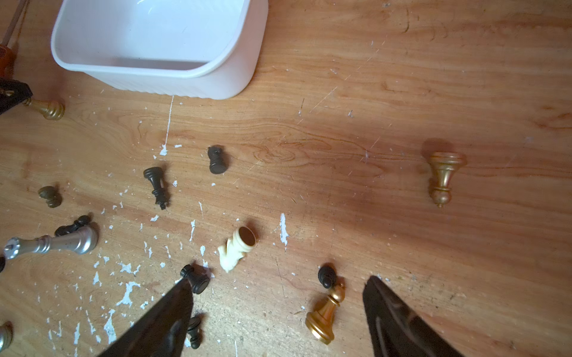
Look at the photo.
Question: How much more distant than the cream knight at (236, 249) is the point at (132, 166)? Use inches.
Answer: 2.7

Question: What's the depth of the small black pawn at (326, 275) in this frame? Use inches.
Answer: 6.9

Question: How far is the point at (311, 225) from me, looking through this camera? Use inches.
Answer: 7.7

